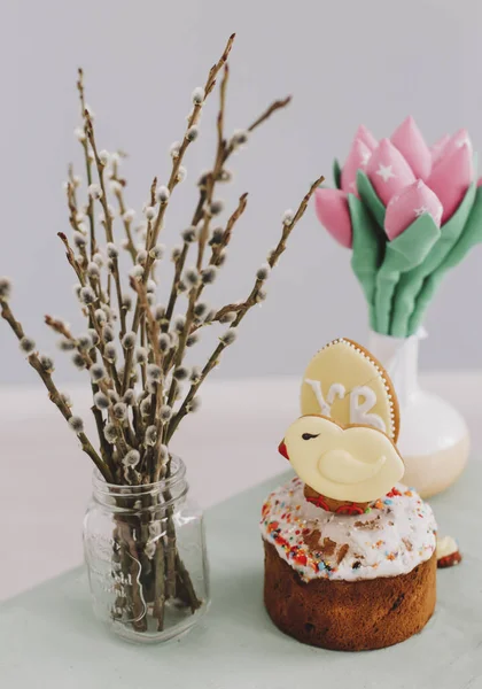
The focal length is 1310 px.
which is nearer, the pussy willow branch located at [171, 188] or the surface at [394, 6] the pussy willow branch located at [171, 188]
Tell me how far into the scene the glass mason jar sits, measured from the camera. About 80.8 centimeters from the camera.
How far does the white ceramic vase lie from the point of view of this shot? Roughly 101.2 centimeters.
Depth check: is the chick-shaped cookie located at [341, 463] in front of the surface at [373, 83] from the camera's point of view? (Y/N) Y
